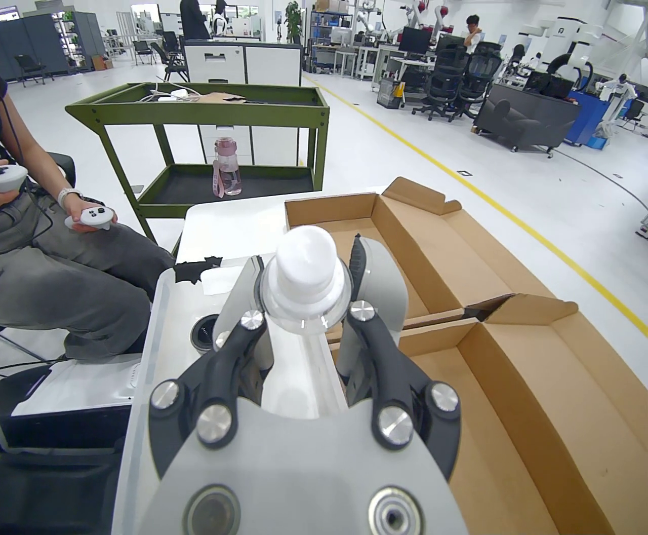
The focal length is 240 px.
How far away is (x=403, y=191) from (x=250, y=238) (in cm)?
36.2

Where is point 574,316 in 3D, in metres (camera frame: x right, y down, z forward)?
(0.450, 0.105, 0.389)

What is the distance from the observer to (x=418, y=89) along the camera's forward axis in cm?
400.0

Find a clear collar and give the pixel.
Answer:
(305, 275)

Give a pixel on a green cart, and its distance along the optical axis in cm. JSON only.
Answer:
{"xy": [202, 102], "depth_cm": 62.5}

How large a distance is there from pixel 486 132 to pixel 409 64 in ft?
4.878

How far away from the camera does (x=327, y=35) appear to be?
511.8 centimetres

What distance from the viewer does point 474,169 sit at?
2.355m

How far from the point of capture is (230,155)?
916 mm

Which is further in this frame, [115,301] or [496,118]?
[496,118]

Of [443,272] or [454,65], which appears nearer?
[443,272]

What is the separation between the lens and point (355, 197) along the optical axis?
0.545 metres

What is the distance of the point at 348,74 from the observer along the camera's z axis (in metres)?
5.508

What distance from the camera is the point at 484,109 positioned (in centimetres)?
305.1

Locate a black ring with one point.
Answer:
(206, 332)

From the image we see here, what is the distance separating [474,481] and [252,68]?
190.9 cm

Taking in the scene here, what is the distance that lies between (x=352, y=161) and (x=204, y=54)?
1.418 meters

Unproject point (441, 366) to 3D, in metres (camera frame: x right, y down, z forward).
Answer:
(0.177, 0.158, 0.341)

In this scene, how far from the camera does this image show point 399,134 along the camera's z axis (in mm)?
3000

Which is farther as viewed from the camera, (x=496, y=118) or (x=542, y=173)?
(x=496, y=118)
